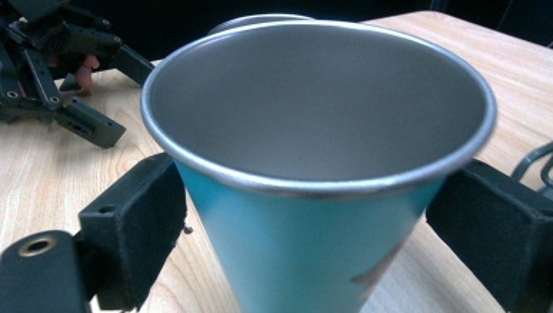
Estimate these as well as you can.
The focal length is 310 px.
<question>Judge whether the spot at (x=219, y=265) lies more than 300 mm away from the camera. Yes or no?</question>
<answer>No.</answer>
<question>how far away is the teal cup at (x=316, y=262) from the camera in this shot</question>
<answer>Approximately 71 mm.</answer>
